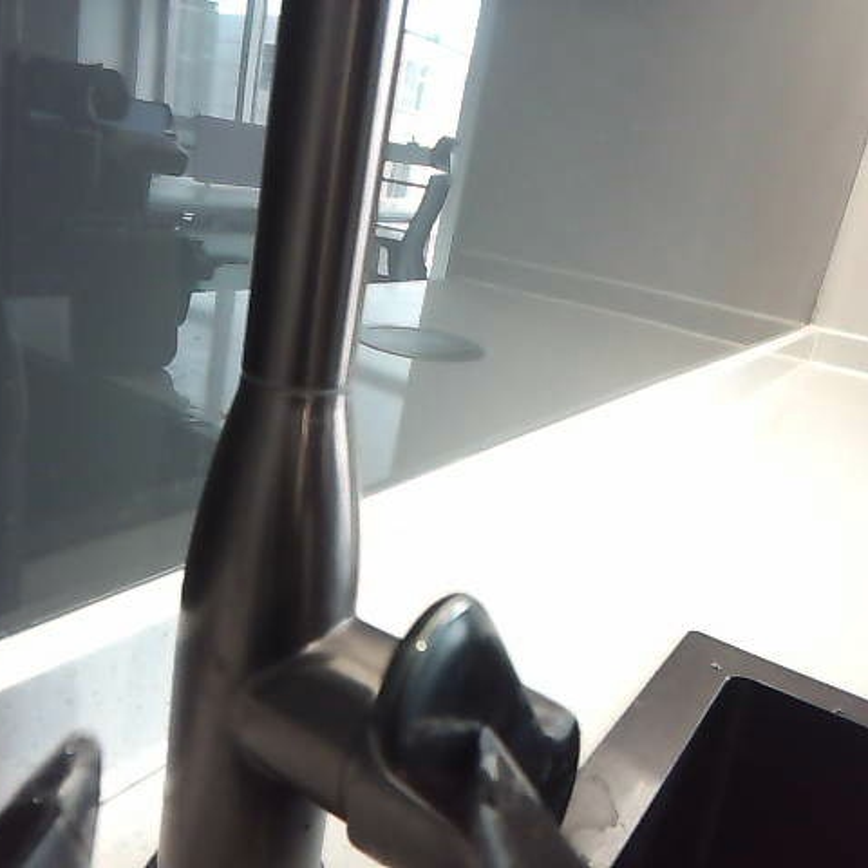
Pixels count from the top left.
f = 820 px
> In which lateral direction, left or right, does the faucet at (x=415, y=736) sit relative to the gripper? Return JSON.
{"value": "right"}
